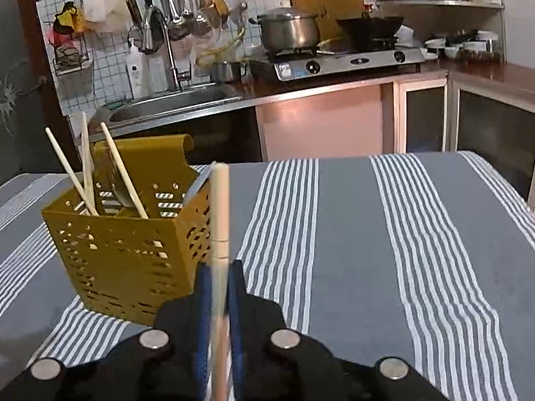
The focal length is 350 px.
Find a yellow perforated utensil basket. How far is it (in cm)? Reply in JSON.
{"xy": [128, 264], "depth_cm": 28.6}
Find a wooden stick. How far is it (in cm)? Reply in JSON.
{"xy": [118, 161], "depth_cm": 31.6}
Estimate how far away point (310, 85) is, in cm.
118.7
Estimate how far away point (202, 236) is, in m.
0.287
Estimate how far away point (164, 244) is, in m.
0.261
